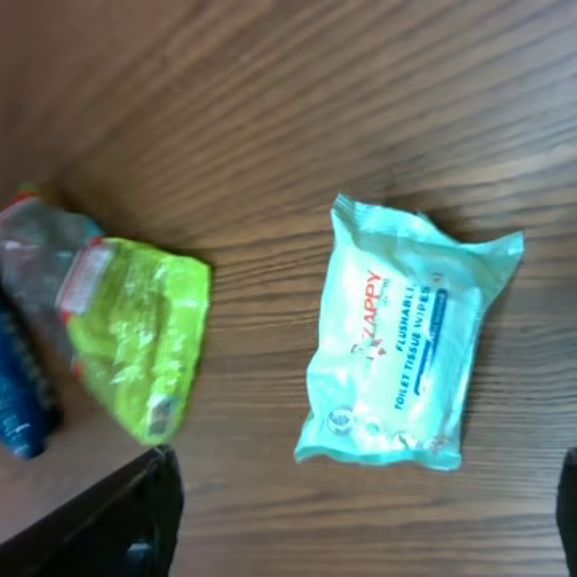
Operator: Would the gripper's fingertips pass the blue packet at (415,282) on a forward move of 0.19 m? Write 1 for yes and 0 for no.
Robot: 1
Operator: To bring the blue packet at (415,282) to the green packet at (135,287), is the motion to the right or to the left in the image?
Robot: left
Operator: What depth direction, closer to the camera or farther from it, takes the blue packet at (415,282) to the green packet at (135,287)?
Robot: farther
